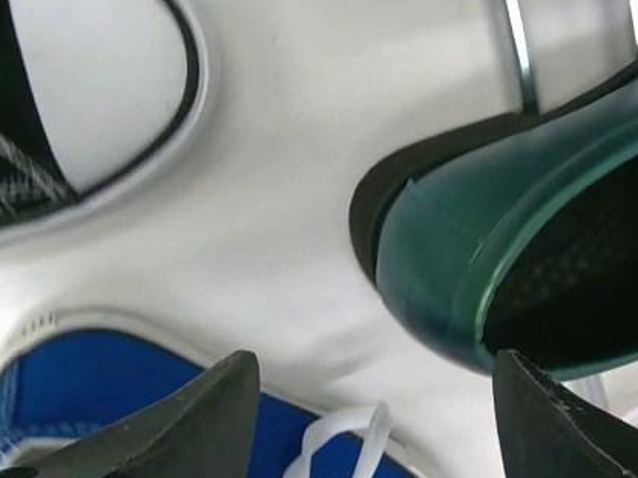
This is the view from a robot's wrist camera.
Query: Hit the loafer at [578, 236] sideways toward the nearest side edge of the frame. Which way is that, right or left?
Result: right
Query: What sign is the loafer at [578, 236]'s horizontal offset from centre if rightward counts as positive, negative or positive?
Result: positive
